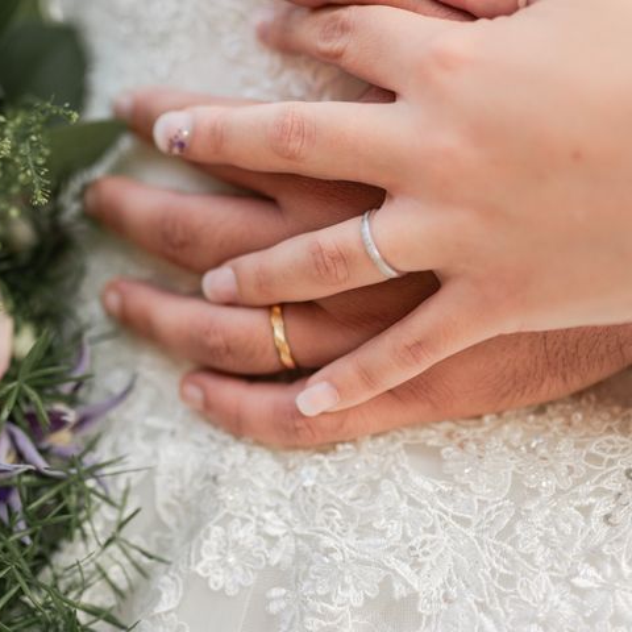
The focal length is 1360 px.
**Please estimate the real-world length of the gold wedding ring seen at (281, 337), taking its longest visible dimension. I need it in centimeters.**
2.1 centimetres

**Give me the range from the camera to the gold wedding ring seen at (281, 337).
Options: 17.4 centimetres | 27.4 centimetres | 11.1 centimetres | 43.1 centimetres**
43.1 centimetres

